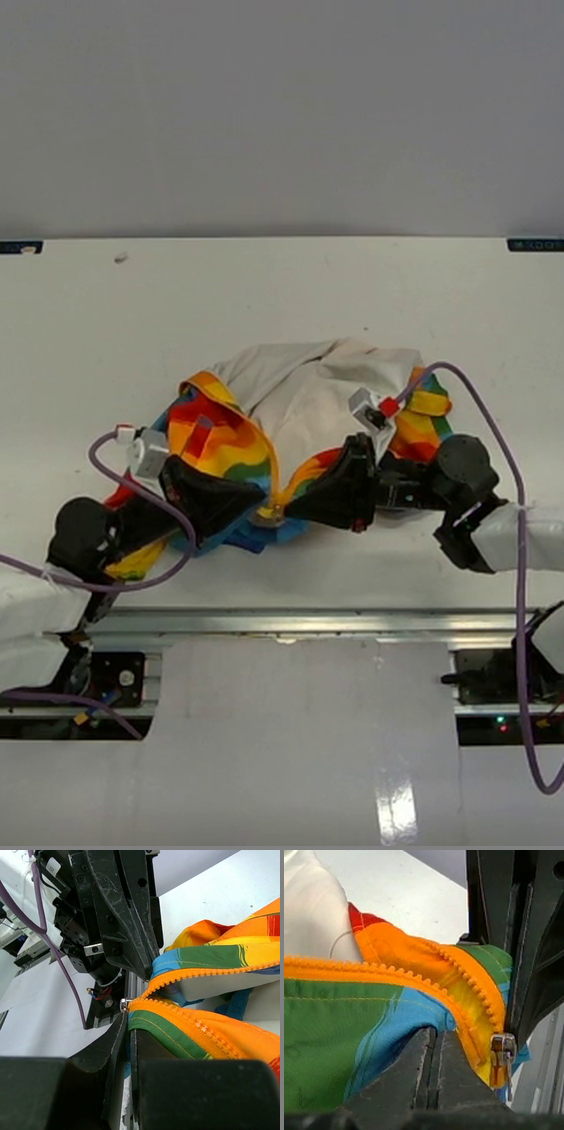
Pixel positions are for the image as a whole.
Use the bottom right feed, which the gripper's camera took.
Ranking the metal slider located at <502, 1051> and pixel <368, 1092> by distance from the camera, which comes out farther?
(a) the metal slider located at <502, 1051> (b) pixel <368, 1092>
(a) the metal slider located at <502, 1051>

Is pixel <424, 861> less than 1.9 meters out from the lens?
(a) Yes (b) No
(a) Yes

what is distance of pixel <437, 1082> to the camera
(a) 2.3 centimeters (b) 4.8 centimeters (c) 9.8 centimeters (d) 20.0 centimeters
(c) 9.8 centimeters

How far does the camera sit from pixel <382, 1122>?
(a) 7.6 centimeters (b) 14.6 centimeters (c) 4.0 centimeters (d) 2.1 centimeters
(a) 7.6 centimeters

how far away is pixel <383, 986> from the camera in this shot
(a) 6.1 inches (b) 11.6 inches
(a) 6.1 inches

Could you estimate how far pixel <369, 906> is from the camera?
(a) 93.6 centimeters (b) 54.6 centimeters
(b) 54.6 centimeters

